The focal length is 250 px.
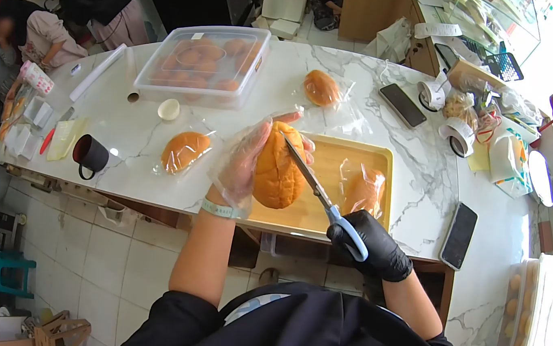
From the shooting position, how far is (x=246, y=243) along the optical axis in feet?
3.690

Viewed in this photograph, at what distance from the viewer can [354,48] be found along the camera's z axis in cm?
189.3

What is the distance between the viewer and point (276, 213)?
521 mm

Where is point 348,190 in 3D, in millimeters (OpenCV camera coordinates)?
(148, 35, 503)

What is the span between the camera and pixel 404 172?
1.819ft

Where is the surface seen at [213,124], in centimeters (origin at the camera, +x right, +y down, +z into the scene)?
(-16.2, -12.9, 62.8)

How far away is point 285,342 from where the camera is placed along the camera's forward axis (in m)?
0.188

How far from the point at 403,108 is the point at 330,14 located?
1.734 meters

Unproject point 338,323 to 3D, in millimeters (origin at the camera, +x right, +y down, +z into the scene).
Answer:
(64, 153, 217)

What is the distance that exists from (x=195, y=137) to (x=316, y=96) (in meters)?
0.317

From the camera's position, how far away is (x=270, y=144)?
0.300 m

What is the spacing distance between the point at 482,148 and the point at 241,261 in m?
0.976

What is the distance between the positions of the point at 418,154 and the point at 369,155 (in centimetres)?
14.2

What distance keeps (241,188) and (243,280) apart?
1.059m

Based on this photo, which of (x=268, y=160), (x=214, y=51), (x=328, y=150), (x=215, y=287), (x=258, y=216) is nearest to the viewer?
(x=268, y=160)

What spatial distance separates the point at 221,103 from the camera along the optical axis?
63.3 cm

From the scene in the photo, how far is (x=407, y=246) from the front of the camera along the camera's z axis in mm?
489

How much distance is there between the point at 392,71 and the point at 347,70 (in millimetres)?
152

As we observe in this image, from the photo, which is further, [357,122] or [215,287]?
[357,122]

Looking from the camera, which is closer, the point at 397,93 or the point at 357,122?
the point at 357,122

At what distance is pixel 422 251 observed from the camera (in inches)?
18.95

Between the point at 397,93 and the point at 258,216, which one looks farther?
the point at 397,93

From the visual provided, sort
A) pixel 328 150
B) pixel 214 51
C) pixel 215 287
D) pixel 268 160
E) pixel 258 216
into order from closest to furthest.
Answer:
1. pixel 268 160
2. pixel 215 287
3. pixel 258 216
4. pixel 328 150
5. pixel 214 51
